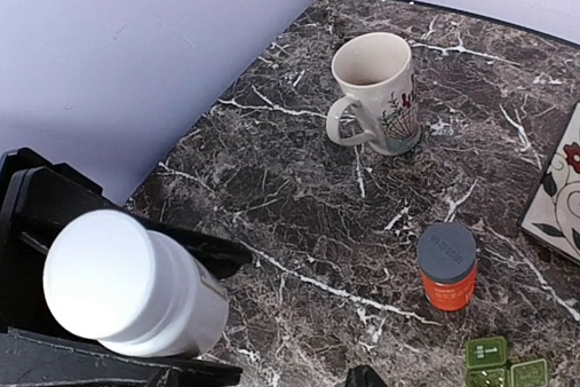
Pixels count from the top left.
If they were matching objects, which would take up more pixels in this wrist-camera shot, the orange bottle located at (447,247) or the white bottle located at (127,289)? The white bottle.
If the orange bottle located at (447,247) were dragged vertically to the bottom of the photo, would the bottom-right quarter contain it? Yes.
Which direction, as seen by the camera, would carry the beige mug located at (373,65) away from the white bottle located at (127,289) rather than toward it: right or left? Right.
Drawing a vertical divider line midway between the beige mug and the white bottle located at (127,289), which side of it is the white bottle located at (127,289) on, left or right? Left.
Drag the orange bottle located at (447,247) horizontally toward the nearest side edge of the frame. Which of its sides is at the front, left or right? Right.
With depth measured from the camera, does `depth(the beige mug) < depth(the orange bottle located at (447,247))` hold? No.
